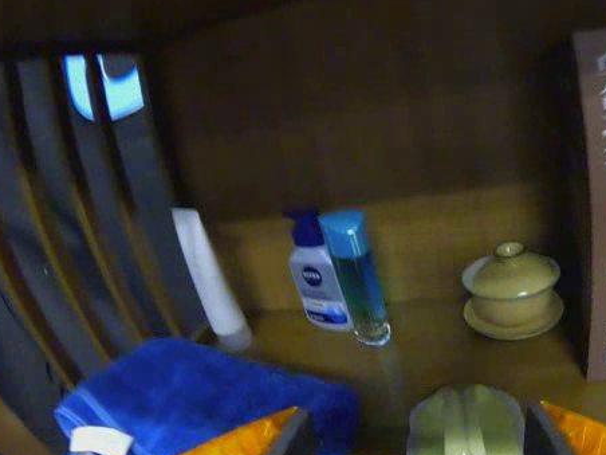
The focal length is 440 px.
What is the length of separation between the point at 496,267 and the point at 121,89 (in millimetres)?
409

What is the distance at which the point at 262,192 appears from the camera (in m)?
0.45

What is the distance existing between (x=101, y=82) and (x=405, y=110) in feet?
0.95

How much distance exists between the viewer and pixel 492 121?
1.146 ft

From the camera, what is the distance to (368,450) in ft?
0.84

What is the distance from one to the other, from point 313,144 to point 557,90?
229 mm

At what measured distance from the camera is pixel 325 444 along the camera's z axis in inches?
9.70

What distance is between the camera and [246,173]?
17.83 inches

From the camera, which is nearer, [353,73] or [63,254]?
[63,254]

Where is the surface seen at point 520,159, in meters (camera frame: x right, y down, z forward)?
(0.190, -0.073, 0.352)

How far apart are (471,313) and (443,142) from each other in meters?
0.18

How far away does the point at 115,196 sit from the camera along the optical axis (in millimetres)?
388

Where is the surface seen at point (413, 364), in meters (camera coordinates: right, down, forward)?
(0.087, 0.130, 0.337)

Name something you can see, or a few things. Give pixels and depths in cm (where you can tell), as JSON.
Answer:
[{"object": "clear teal bottle", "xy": [361, 274]}, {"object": "soap-shaped dish", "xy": [468, 451], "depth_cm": 17.6}, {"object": "deep blue towel", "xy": [184, 406], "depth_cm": 26.2}, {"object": "shelf", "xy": [384, 62], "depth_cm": 36.4}, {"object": "white tube", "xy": [211, 278], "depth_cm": 42.2}, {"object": "olive-green lidded cup", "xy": [512, 287], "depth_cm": 30.4}]

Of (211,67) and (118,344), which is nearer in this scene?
(118,344)

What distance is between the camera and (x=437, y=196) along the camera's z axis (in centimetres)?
39.3

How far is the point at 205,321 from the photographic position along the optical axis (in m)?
0.47

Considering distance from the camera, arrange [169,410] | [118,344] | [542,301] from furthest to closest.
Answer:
[118,344], [542,301], [169,410]
